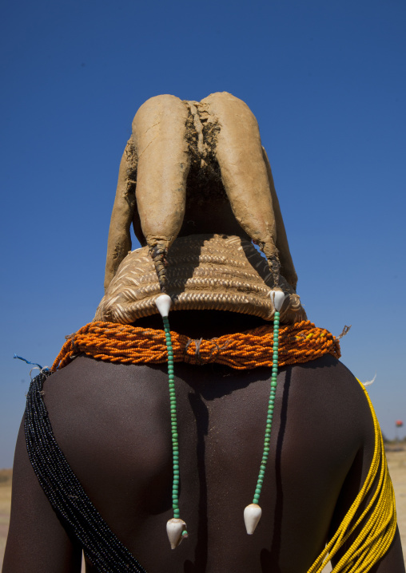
The distance between the lens and the green beaded strand at (173,424) is 796 mm.
Measured point to point, the green beaded strand at (173,424) and the orange beaded collar at (200,349) are 83 mm apart.
The distance from pixel (133,448) to pixel (119,234) is 338 mm.
The camera sees pixel (119,234) at a depth of 1043 mm.
Measured from the camera, the orange beaded collar is 827 mm away.
Measured from the camera, pixel (201,329) is 884 mm away.
